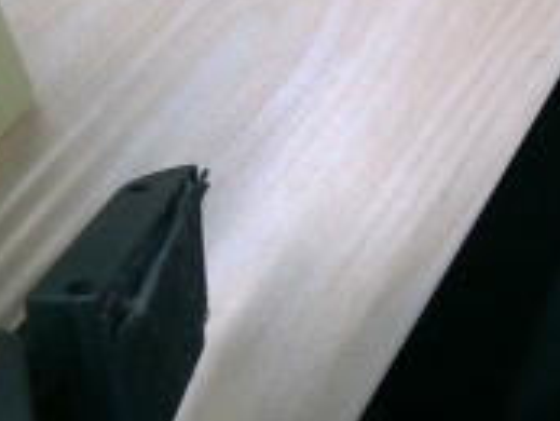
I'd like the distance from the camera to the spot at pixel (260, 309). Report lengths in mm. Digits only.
130

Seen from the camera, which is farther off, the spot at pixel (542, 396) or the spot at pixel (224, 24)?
spot at pixel (542, 396)

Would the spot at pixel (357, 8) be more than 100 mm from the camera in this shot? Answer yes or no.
yes

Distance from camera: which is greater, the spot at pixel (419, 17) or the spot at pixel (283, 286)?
spot at pixel (419, 17)

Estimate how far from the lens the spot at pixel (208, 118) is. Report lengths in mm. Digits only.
146

